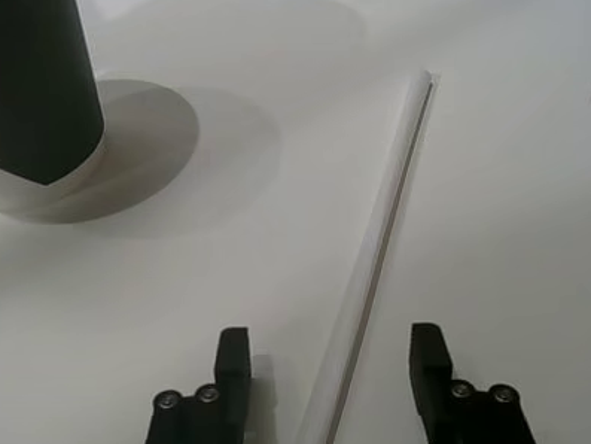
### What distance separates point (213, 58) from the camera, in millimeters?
296 mm

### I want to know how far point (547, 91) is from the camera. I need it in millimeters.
264 mm

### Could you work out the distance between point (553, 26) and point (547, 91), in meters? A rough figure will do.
0.05 m

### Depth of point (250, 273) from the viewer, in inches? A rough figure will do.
8 in

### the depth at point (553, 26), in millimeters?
296 mm

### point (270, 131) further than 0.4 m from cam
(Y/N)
N

